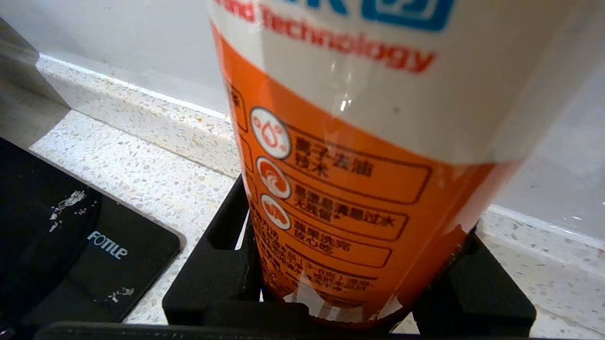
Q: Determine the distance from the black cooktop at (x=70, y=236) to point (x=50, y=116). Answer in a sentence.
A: My estimate is 6.5 inches.
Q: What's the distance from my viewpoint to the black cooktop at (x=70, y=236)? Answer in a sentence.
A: The camera is 7.5 inches from the black cooktop at (x=70, y=236).
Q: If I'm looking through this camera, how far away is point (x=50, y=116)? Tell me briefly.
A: Close to 11.4 inches.
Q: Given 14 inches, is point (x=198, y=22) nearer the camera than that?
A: Yes
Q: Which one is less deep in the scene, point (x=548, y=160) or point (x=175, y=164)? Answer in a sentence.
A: Point (x=548, y=160) is closest.
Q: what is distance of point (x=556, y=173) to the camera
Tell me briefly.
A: Somewhere near 4.9 inches.
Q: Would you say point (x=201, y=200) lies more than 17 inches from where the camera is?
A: No
